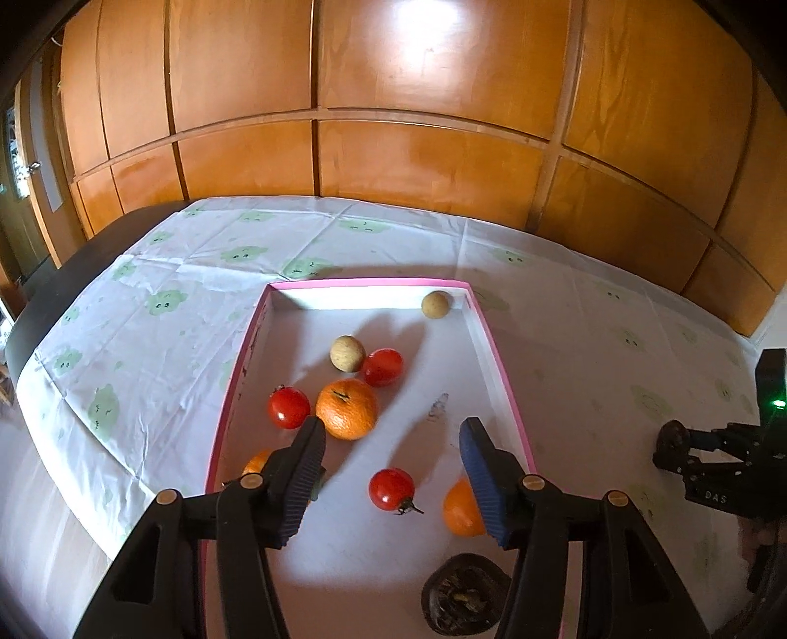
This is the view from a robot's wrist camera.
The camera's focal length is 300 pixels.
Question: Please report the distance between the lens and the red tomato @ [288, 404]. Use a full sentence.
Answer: The z-distance from the camera to the red tomato @ [288, 404] is 181 mm.

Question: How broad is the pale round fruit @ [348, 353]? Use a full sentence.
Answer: Side to side, the width of the pale round fruit @ [348, 353] is about 25 mm.

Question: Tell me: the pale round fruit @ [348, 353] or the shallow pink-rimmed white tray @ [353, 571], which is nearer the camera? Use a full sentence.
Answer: Of the shallow pink-rimmed white tray @ [353, 571] and the pale round fruit @ [348, 353], the one nearer the lens is the shallow pink-rimmed white tray.

